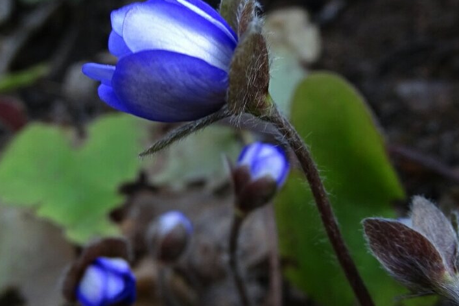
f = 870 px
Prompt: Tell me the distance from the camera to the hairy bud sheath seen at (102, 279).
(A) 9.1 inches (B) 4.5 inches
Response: B

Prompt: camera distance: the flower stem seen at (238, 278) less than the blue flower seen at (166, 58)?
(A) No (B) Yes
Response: A

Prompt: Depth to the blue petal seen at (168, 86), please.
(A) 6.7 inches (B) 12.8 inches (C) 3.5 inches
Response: C

